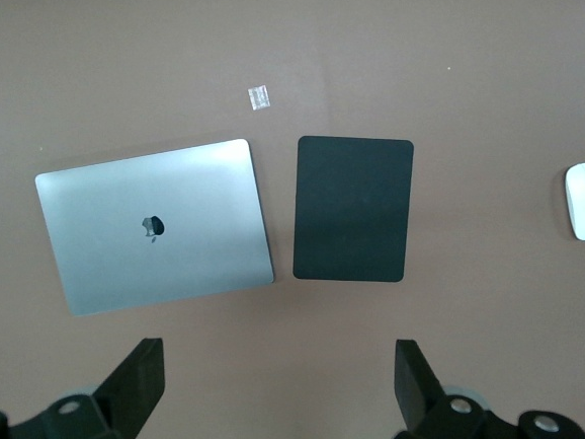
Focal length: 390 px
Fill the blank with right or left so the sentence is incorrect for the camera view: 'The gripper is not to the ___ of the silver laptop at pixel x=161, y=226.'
Right.

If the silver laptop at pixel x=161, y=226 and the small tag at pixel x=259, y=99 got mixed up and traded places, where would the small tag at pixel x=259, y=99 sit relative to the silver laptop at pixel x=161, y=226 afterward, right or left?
Left.

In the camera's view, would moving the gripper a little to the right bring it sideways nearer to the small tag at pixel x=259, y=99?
No.

